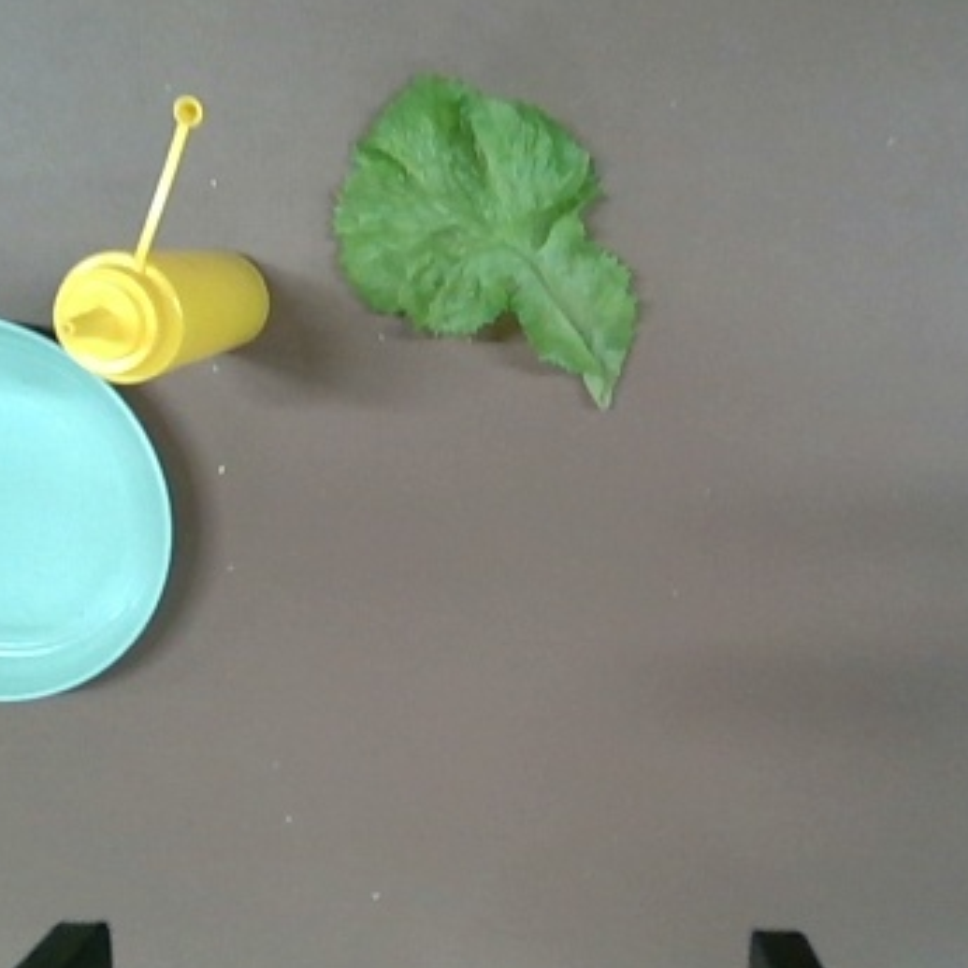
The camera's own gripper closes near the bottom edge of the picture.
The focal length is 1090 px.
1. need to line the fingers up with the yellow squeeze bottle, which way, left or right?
left
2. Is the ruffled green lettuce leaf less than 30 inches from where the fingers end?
Yes
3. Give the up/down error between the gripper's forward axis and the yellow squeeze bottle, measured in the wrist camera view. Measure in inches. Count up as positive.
+4.9
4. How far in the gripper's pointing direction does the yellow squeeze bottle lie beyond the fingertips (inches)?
9.8
